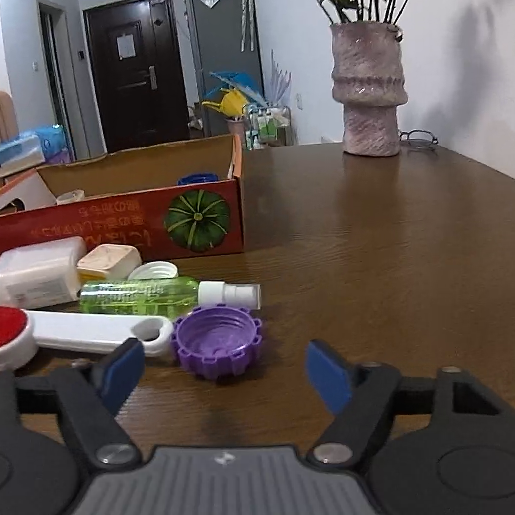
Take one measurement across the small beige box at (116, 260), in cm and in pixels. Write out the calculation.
True size ≈ 5.4 cm
Endpoints: (77, 264), (141, 259)
Size in the image = √((141 − 77)² + (264 − 259)²) = 64 px
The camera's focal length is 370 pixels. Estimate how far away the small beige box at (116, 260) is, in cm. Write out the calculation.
Depth = focal length × true size / size in the image = 370 × 5.4 / 64 = 31.2 cm
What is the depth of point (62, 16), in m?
3.284
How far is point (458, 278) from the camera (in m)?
0.263
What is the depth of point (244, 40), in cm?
272.5
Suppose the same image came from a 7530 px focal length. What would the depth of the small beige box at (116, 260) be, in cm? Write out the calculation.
Depth = focal length × true size / size in the image = 7530 × 5.4 / 64 = 635.3 cm
